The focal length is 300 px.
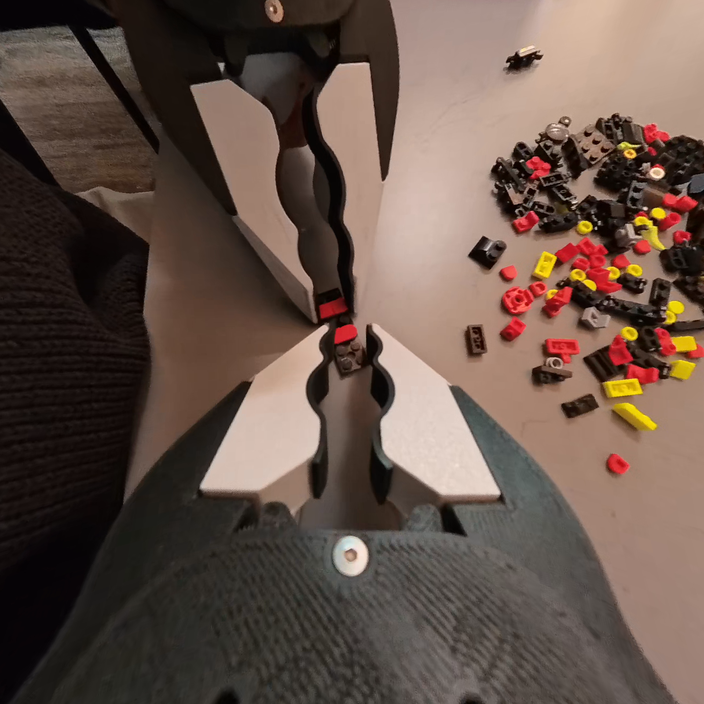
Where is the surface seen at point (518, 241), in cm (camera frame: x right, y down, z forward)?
(10.3, -6.9, 18.3)

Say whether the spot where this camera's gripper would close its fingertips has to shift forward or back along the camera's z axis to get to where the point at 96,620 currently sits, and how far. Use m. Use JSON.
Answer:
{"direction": "back", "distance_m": 0.107}

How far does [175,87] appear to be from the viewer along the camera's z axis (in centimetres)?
9.7

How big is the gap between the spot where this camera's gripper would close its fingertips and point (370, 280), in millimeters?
36

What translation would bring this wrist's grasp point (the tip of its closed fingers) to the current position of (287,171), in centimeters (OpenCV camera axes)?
(-4.2, -10.4, 4.1)

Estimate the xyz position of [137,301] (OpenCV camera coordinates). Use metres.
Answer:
(-0.122, -0.029, 0.168)

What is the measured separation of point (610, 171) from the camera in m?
0.188

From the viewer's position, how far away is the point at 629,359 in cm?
15.6

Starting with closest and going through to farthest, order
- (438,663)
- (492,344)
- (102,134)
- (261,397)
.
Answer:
(438,663) → (261,397) → (492,344) → (102,134)

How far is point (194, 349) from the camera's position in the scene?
6.31 inches

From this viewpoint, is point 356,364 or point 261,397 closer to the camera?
point 261,397

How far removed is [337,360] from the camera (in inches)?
6.23

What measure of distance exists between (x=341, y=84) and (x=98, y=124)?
1550 millimetres

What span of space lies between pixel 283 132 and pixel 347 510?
192 mm

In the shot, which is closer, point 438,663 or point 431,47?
point 438,663

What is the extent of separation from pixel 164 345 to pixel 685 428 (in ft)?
0.917

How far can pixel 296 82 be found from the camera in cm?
13.0

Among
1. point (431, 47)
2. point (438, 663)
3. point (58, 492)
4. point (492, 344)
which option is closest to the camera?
point (438, 663)

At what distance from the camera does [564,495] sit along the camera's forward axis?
14.4cm

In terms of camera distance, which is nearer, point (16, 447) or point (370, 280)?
point (16, 447)

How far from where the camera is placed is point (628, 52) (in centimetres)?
23.0

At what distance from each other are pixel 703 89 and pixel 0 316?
0.445 metres

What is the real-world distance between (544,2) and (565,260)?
9.81 inches

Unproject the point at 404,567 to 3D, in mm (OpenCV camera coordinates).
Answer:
(9, 35, 49)

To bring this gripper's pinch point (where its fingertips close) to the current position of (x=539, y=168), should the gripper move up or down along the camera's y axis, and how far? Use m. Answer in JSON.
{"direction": "up", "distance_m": 0.106}

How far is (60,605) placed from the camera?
12.5cm

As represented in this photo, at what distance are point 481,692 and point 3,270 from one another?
17.8 centimetres
